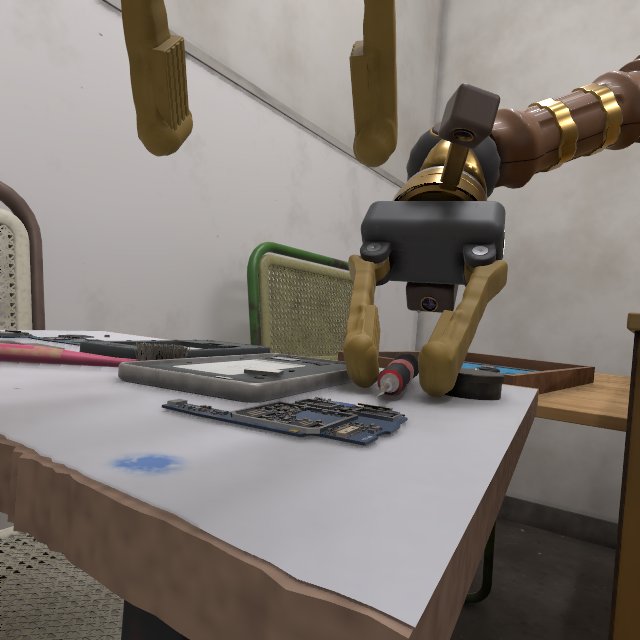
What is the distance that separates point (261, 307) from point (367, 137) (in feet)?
2.930

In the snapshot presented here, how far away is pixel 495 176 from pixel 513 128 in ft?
0.129

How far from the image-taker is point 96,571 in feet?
0.321

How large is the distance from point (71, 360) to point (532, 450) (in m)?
1.976

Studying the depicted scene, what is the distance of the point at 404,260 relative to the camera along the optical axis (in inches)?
12.98

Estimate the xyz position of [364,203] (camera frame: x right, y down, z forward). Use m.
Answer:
(0.152, -0.397, 1.737)

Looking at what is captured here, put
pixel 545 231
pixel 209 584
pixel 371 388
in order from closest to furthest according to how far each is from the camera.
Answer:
pixel 209 584 < pixel 371 388 < pixel 545 231

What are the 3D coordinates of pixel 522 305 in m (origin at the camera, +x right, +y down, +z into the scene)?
(0.786, -0.056, 1.980)

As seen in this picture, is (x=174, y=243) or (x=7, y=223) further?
(x=174, y=243)

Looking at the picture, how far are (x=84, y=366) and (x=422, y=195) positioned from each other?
0.226m

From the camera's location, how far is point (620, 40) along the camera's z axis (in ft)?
6.015

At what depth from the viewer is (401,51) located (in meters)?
1.890

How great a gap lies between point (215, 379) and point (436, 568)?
14.5 centimetres

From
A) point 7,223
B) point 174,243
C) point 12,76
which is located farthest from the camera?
point 174,243

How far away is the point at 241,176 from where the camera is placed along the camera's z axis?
1.219 meters

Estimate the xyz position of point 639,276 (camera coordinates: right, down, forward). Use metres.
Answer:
(1.112, -0.151, 1.775)

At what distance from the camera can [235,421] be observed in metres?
0.161

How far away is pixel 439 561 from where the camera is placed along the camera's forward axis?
80 millimetres

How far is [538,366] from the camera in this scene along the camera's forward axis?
3.932 feet

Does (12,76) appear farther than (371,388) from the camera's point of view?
Yes

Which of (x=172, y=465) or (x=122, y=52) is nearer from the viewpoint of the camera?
(x=172, y=465)

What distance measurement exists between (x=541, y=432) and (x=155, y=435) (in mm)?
2029

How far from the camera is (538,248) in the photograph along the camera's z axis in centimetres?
195.6
